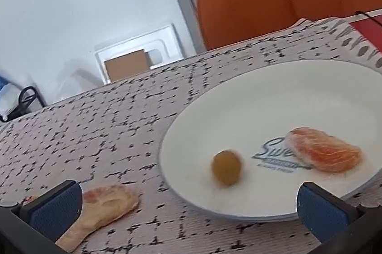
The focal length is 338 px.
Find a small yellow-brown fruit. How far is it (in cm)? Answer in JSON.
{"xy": [227, 166], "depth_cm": 25.8}
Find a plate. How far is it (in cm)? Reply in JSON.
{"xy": [381, 94], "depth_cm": 24.8}
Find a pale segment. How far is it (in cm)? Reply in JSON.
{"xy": [109, 207], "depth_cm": 27.9}
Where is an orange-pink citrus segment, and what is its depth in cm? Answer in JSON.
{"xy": [325, 155], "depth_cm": 22.9}
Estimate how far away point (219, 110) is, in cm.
33.4
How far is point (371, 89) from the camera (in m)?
0.26
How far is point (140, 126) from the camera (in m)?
0.41
